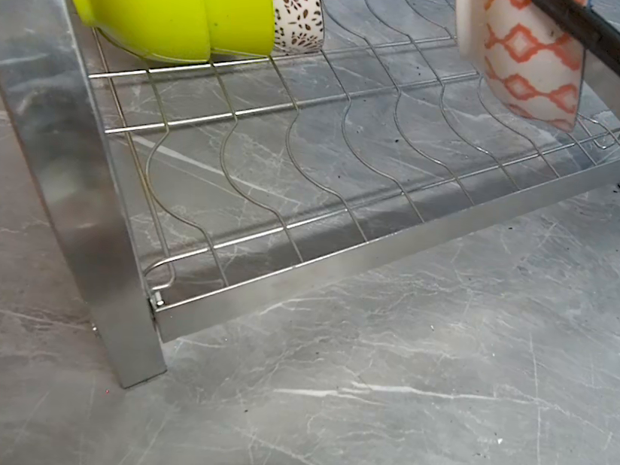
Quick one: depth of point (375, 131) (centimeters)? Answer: 37.9cm.
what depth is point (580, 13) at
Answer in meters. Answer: 0.173m.
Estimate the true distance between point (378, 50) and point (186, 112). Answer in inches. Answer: 6.6in.
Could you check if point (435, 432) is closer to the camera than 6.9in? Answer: No.
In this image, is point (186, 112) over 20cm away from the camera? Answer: Yes.
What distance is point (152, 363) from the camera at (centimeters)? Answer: 25.7cm.
